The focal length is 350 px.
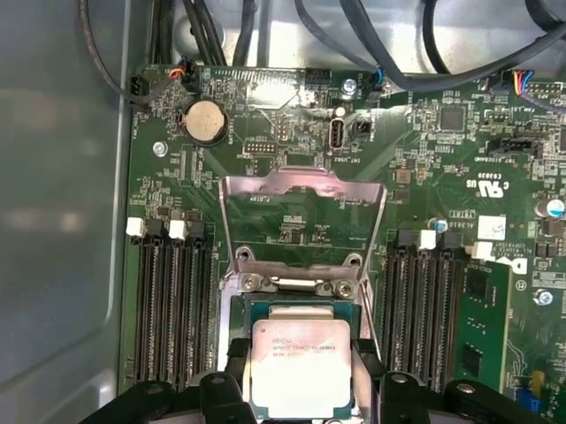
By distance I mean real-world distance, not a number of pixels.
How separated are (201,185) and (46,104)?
0.243 feet

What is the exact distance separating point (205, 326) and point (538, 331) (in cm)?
16.5

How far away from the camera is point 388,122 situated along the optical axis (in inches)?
6.87

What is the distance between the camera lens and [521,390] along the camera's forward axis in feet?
0.559

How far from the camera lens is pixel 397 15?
0.614 ft

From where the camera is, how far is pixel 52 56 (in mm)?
126

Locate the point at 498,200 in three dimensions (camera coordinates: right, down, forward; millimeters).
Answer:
(107, -8, 172)

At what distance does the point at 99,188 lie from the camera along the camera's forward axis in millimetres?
162

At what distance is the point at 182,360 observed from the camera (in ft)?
0.586

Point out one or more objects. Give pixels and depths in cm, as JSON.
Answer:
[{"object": "cpu cover", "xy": [305, 183], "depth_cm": 17.6}, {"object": "motherboard", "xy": [424, 150], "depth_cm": 17.4}]

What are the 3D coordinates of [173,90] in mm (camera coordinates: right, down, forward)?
(-55, -65, 180)

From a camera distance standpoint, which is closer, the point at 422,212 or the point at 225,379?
the point at 225,379

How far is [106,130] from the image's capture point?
0.165 metres

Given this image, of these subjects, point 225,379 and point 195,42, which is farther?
point 195,42

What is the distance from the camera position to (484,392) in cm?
10.2

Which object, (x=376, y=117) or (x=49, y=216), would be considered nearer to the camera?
(x=49, y=216)

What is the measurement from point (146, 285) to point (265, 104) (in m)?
0.111

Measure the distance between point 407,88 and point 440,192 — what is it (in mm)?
53
